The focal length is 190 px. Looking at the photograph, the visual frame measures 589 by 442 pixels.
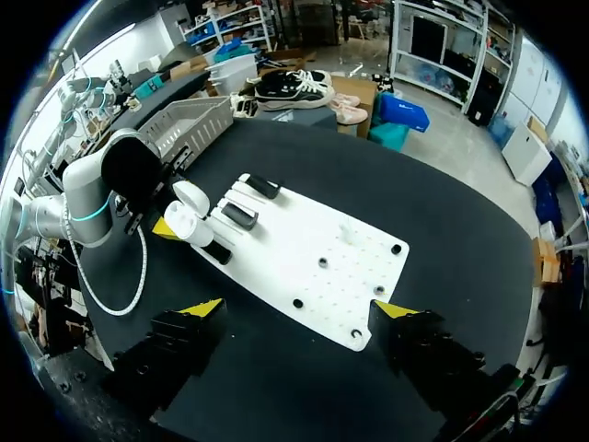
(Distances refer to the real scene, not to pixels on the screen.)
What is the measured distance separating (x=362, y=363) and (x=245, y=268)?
200 millimetres

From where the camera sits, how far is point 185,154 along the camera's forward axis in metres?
0.204

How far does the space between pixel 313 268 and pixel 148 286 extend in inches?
11.74

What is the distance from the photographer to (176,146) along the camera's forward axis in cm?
32.2

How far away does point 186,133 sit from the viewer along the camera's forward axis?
32.7cm

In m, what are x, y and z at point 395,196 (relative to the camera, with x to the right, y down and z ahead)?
(0.157, -0.056, 0.285)

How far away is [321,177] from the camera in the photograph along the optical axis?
317 millimetres

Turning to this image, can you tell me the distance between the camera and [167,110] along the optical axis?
0.466 meters

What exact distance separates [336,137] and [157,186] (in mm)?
333

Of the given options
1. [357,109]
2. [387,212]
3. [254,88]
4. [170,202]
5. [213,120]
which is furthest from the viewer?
[357,109]

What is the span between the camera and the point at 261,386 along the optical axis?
19.1cm

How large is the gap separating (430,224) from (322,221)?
175 millimetres

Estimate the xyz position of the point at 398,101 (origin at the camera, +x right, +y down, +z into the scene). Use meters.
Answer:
(0.668, -0.863, 0.954)

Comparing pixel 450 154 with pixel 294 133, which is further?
pixel 450 154

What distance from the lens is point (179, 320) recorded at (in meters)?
0.065

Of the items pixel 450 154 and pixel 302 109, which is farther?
pixel 450 154

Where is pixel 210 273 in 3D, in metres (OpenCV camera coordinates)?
(-0.132, 0.064, 0.265)

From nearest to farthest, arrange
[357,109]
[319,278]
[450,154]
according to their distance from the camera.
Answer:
[319,278]
[357,109]
[450,154]

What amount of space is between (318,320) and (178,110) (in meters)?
0.754

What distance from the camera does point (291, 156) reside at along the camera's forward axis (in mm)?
348

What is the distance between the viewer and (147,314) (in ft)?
0.800

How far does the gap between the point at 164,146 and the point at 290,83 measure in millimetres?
491

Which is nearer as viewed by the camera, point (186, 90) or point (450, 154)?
point (186, 90)
